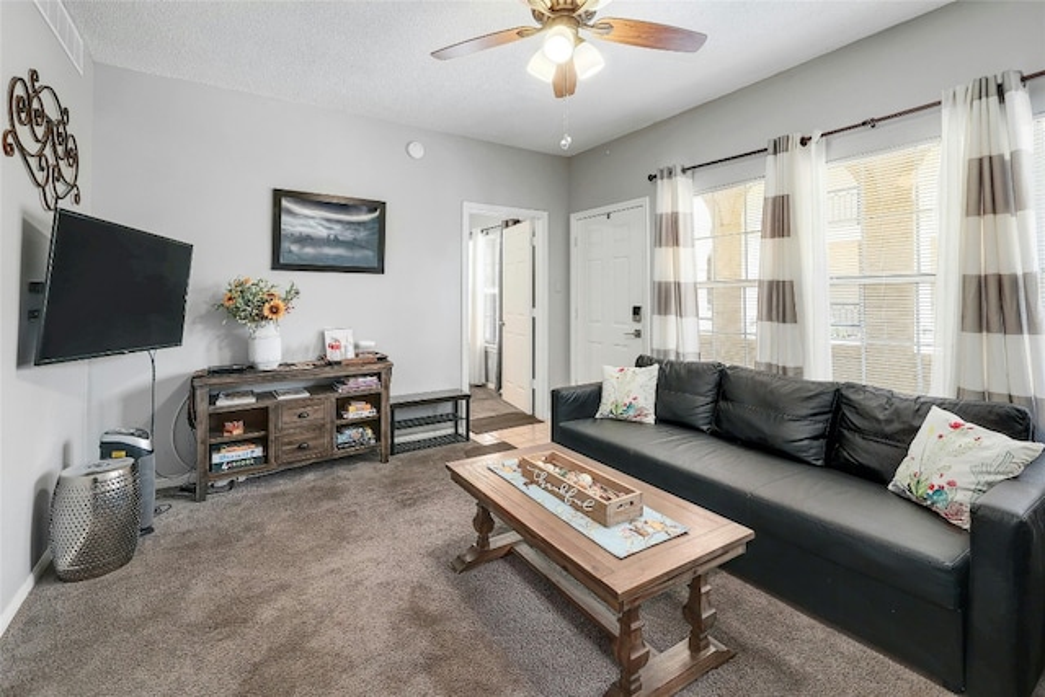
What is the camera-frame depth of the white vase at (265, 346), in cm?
324.4
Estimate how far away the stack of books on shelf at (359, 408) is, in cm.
357.9
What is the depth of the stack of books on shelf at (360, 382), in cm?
356.4
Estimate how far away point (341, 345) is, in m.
3.678
